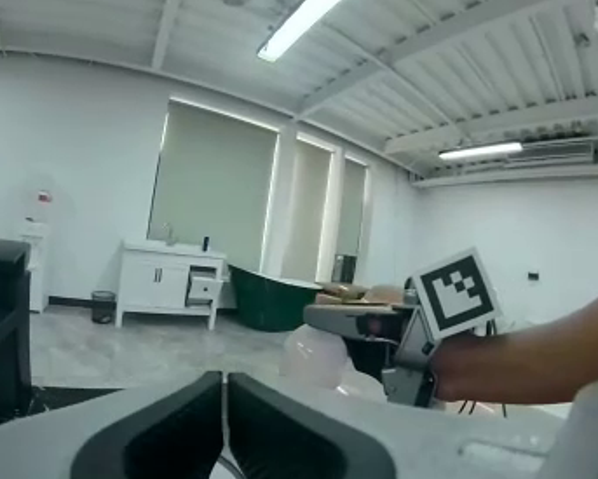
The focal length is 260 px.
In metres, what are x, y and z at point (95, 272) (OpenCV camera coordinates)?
(-2.135, 0.361, 2.231)

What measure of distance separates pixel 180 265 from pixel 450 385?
2.456 meters

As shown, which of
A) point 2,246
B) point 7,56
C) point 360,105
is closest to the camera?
point 2,246

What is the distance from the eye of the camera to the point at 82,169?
2105mm

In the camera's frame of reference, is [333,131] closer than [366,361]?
No

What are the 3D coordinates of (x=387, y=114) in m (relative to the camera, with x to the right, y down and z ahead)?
(1.275, -1.697, 3.522)

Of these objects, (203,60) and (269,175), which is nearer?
(203,60)

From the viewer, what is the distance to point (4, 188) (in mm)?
1577

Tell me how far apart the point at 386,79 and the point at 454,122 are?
1.199 meters

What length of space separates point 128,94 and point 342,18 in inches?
92.54

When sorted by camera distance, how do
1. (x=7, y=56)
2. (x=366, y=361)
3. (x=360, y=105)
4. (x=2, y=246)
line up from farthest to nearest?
(x=360, y=105), (x=7, y=56), (x=366, y=361), (x=2, y=246)

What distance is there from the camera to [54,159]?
1.905m

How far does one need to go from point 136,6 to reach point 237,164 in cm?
211.9

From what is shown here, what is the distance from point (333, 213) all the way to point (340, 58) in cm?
222.4

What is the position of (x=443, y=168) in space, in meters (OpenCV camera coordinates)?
(2.720, -1.295, 4.801)

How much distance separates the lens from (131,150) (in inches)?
95.46

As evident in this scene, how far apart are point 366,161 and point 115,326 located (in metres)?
4.423

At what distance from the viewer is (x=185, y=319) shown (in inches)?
103.48

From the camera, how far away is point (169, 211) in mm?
2775

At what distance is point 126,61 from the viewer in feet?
6.854

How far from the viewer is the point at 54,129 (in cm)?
187.0

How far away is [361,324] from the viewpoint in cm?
26.2

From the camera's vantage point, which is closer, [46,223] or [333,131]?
[46,223]
